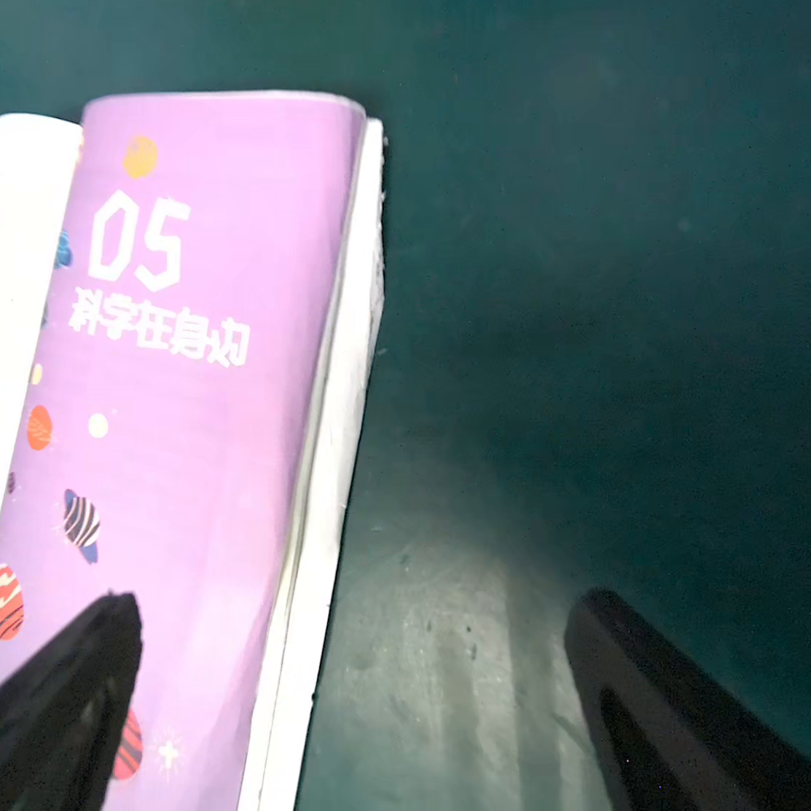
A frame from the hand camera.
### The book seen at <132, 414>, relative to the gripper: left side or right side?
Easy: left.

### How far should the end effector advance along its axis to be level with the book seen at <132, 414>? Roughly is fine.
Roughly 10 centimetres.

